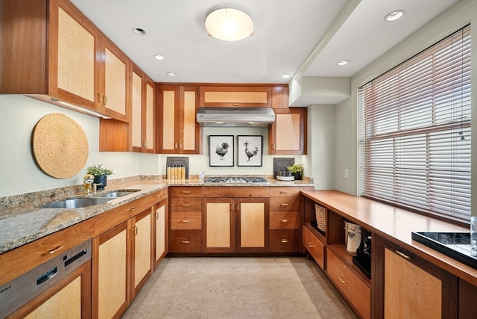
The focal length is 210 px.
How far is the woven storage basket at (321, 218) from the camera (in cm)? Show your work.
Edge pixels: (320, 205), (320, 231)
Physical span ≈ 29.3 cm
Apparent span = 231 − 205 = 26 px
Depth = focal length × physical span ÷ apparent span = 210 × 29.3 ÷ 26 = 236.7 cm
